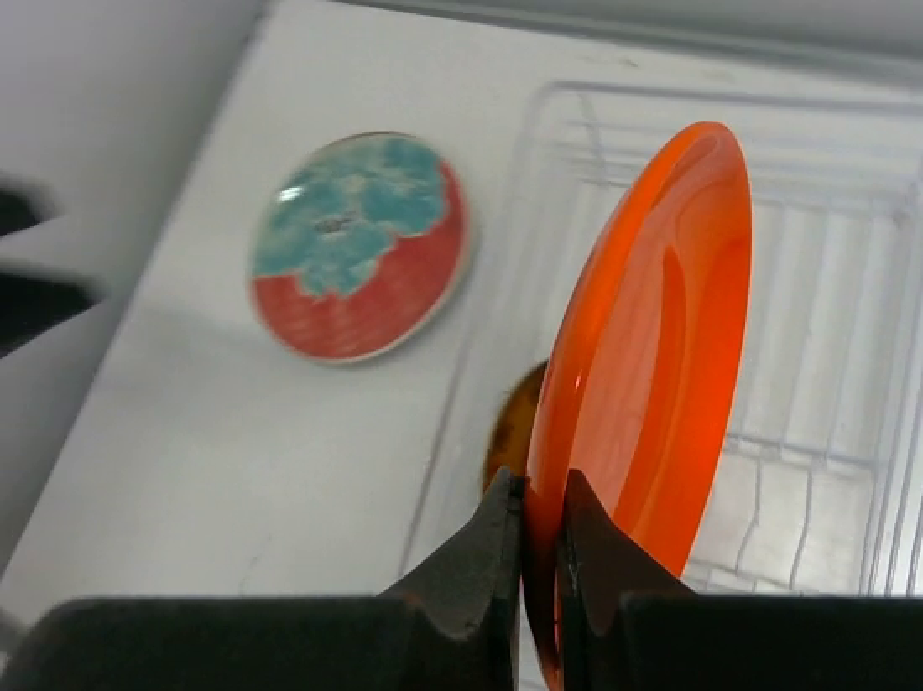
**Which direction, left or right, would a camera pan that heads away from the small orange-rimmed plate at (643, 366)?**
Left.

**If this photo were mirrored left to right, would the part of the dish rack at (878, 198) end up on the right half?**
No.

